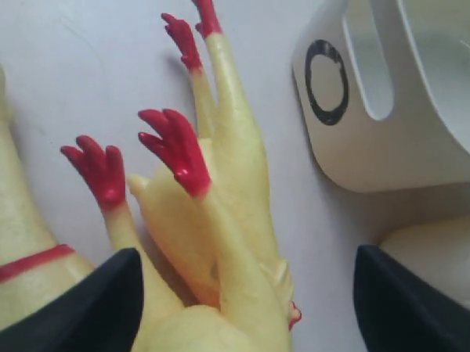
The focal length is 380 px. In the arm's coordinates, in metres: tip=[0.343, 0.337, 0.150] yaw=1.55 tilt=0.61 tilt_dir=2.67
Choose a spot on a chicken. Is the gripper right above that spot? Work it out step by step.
Chicken: at (230, 141)
Where the gripper would land: (192, 260)
Error right in the image: about 0.017 m
Error up in the image: about 0.065 m
Image right, in the arm's axes = (cos(yaw), sin(yaw)) = (cos(1.55), sin(1.55)) = (0.021, 1.000)
Image up, in the arm's axes = (-sin(yaw), cos(yaw)) = (-1.000, 0.021)
Move = error right * image right + error up * image up = 0.017 * (0.021, 1.000) + 0.065 * (-1.000, 0.021) = (-0.065, 0.018) m
New position = tip + move = (0.343, 0.337) + (-0.065, 0.018) = (0.278, 0.355) m
Length of the move = sqrt((-0.065)^2 + 0.018^2) = 0.067 m
Lined up (within 0.02 m)? 0.067 >= 0.02, so no
